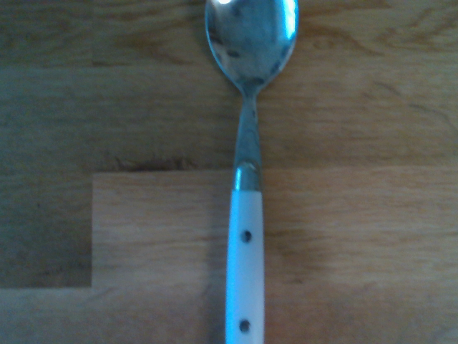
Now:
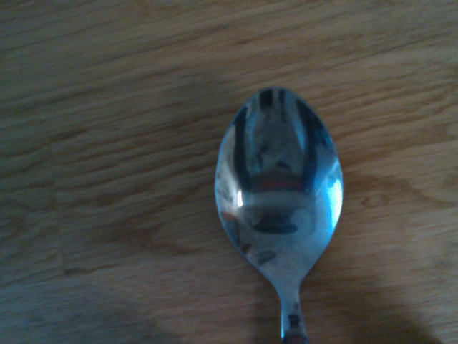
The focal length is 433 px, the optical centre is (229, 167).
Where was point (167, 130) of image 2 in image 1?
out of view
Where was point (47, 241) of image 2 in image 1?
[83, 40]
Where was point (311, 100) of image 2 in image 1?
out of view
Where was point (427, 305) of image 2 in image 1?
[348, 122]
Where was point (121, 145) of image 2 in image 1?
out of view
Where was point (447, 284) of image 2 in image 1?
[365, 110]
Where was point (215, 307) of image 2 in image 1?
[196, 103]
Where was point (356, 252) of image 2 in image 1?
[303, 79]
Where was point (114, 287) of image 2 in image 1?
[126, 79]
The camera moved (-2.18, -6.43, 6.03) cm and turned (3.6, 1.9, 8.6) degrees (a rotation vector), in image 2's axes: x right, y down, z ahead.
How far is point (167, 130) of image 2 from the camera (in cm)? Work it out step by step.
Match in image 1: out of view, so can't triangulate
Estimated depth ≈ 16.4 cm
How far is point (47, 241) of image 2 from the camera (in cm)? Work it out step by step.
Match in image 1: (83, 40)
Lens distortion: small
With the camera's turn undone = (83, 40) rotated by (-3.6, -1.9, -8.6) degrees = (54, 92)
Parallax in y = 92 - 241 = -149 px
Pixels from centre = 92 - 167 = -75 px
Depth = (focal length · move down - pixels from centre · move ahead) / parallax = (433 · (-6.43) - (-75) · 6.03) / (-149) = (-2784.19 - (-452.25)) / (-149) = -2331.94 / (-149) = 15.7 cm
